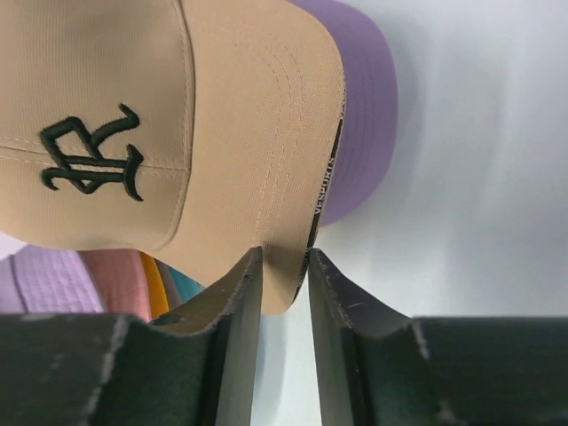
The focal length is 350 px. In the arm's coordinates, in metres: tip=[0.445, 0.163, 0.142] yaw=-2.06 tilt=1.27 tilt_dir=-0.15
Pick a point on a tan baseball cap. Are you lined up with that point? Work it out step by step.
Tan baseball cap: pixel (169, 126)
Going straight down, the gripper lands at: (288, 254)
Error right in the image ≈ -0.040 m
Error up in the image ≈ 0.062 m
Image right, in the arm's axes = (cos(yaw), sin(yaw)) = (cos(-2.06), sin(-2.06)) = (-0.470, -0.883)
Image up, in the arm's axes = (-sin(yaw), cos(yaw)) = (0.883, -0.470)
Move = error right × image right + error up × image up = -0.040 × (-0.470, -0.883) + 0.062 × (0.883, -0.470) = (0.074, 0.006) m
Target = tip + move = (0.445, 0.163) + (0.074, 0.006) = (0.519, 0.169) m
Distance to move = √(0.074² + 0.006²) = 0.074 m
Lined up (within 0.02 m)? 0.074 ≥ 0.02, so no
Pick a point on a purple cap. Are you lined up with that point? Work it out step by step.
Purple cap: pixel (371, 114)
Going straight down, the gripper lands at: (288, 254)
Error right in the image ≈ -0.015 m (measured parallel to the ground, though from here the point appears right of the landing spot)
Error up in the image ≈ 0.110 m
Image right, in the arm's axes = (cos(yaw), sin(yaw)) = (cos(-2.06), sin(-2.06)) = (-0.470, -0.883)
Image up, in the arm's axes = (-sin(yaw), cos(yaw)) = (0.883, -0.470)
Move = error right × image right + error up × image up = -0.015 × (-0.470, -0.883) + 0.110 × (0.883, -0.470) = (0.104, -0.038) m
Target = tip + move = (0.445, 0.163) + (0.104, -0.038) = (0.549, 0.125) m
Distance to move = √(0.104² + (-0.038)²) = 0.111 m
Lined up (within 0.02 m)? 0.111 ≥ 0.02, so no
